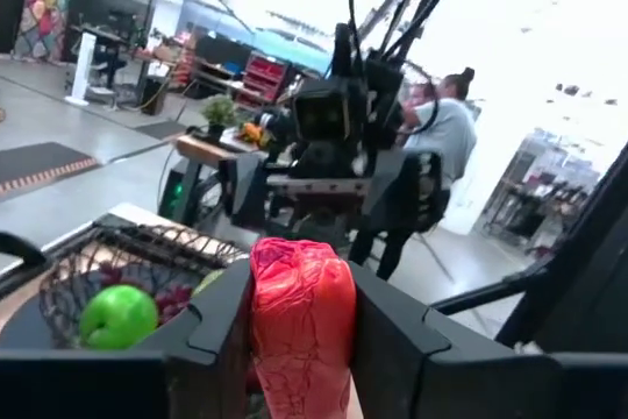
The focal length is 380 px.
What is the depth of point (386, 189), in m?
0.309
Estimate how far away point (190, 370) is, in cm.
4.5
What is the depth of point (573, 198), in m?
4.694
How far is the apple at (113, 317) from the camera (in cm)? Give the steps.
True size ~ 7.9 cm
Edge pixels: (80, 317), (157, 317)
Size in the image = 157 - 80 = 77 px
Distance from the camera = focal length * true size / size in the image = 380 * 7.9 / 77 = 39.0 cm
